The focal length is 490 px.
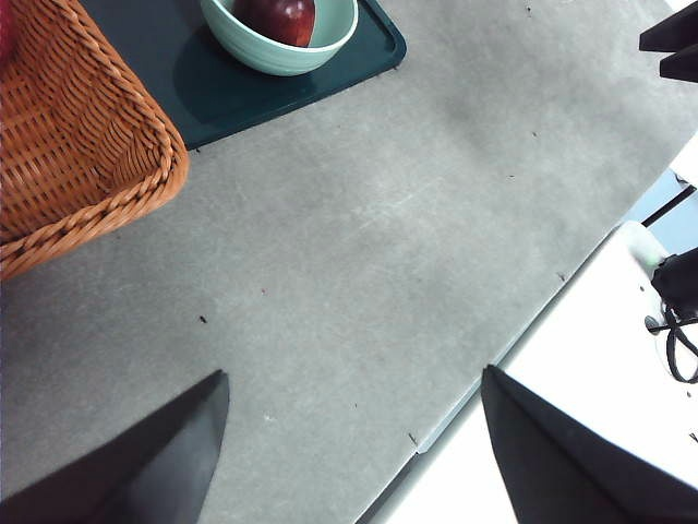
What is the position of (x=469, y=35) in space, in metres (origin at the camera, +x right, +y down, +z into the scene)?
(0.121, -0.246, 0.539)

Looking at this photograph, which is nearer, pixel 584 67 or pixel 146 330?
pixel 146 330

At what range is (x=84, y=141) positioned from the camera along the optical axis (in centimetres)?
30.0

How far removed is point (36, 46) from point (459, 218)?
32.3 cm

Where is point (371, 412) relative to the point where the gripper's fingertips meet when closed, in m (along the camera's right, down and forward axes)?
(0.008, 0.070, 0.206)

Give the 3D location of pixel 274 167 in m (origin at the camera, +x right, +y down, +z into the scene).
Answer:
(-0.062, -0.071, 0.370)

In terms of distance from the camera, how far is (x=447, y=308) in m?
0.39

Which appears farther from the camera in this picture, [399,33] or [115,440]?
[399,33]

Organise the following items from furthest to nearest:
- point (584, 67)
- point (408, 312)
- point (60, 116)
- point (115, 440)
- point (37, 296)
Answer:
point (584, 67) → point (408, 312) → point (60, 116) → point (37, 296) → point (115, 440)

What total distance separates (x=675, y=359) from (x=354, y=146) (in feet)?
1.19

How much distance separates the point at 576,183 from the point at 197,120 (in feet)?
1.25

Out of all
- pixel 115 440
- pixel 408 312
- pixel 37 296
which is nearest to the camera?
pixel 115 440

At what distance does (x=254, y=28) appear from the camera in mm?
364

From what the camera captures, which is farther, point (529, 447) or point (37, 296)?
point (37, 296)

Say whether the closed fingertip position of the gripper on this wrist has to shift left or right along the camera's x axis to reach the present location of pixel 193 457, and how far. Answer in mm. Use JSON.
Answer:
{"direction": "left", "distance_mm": 34}

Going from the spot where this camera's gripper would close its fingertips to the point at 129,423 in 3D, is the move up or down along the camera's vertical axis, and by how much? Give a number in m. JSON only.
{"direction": "down", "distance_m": 0.057}

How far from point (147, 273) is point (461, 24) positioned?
42.9 centimetres

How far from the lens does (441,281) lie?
1.298ft

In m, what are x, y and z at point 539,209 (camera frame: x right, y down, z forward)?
(0.176, -0.052, 0.479)

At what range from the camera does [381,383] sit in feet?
1.11

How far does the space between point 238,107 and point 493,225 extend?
238 mm

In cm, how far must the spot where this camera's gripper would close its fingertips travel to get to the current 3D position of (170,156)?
19.9

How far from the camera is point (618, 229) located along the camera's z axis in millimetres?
515

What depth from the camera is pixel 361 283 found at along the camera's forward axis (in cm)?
36.4

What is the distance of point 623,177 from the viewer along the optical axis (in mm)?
560

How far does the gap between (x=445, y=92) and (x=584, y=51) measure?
0.871ft

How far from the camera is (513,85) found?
538 mm
